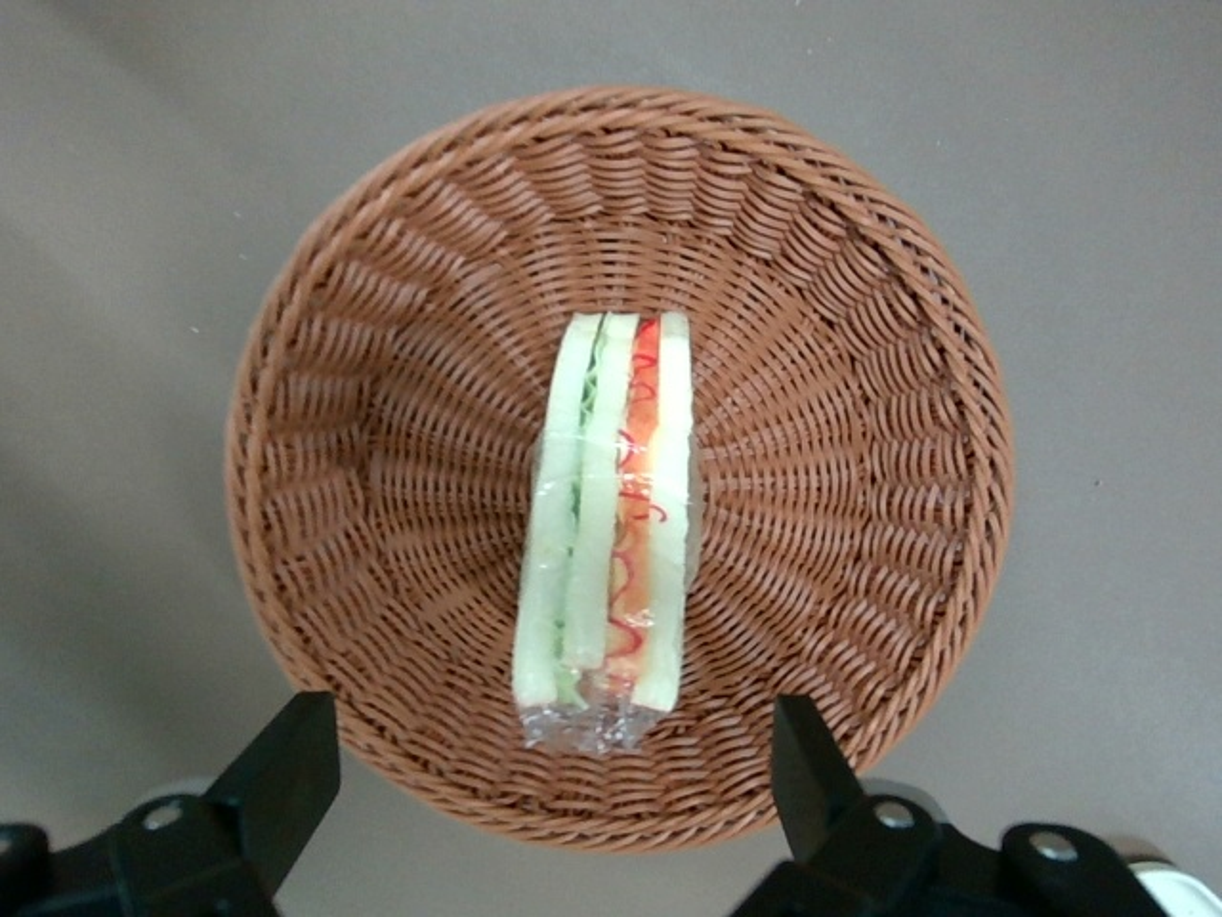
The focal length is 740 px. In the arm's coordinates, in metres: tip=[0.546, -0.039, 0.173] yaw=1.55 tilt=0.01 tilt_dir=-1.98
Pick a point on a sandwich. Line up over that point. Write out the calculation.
Sandwich: pixel (608, 535)
Where the gripper would land: (574, 620)
Gap right in the picture ≈ 0.010 m
Gap up in the picture ≈ 0.019 m
Picture right, in the arm's axes = (cos(yaw), sin(yaw)) = (cos(1.55), sin(1.55)) = (0.021, 1.000)
Picture up, in the arm's axes = (-sin(yaw), cos(yaw)) = (-1.000, 0.021)
Move = gap right × picture right + gap up × picture up = 0.010 × (0.021, 1.000) + 0.019 × (-1.000, 0.021) = (-0.019, 0.010) m
Target = tip + move = (0.546, -0.039) + (-0.019, 0.010) = (0.527, -0.029) m
Length of the move = √((-0.019)² + 0.010²) = 0.021 m
Lined up already (within 0.02 m)? 0.021 ≥ 0.02, so no
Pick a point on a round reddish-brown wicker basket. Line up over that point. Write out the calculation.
Round reddish-brown wicker basket: pixel (363, 383)
Where the gripper would land: (574, 620)
Gap right in the picture ≈ -0.093 m
Gap up in the picture ≈ 0.064 m
Picture right, in the arm's axes = (cos(yaw), sin(yaw)) = (cos(1.55), sin(1.55)) = (0.021, 1.000)
Picture up, in the arm's axes = (-sin(yaw), cos(yaw)) = (-1.000, 0.021)
Move = gap right × picture right + gap up × picture up = -0.093 × (0.021, 1.000) + 0.064 × (-1.000, 0.021) = (-0.066, -0.092) m
Target = tip + move = (0.546, -0.039) + (-0.066, -0.092) = (0.480, -0.131) m
Length of the move = √((-0.066)² + (-0.092)²) = 0.113 m
Lined up already (within 0.02 m)? 0.113 ≥ 0.02, so no
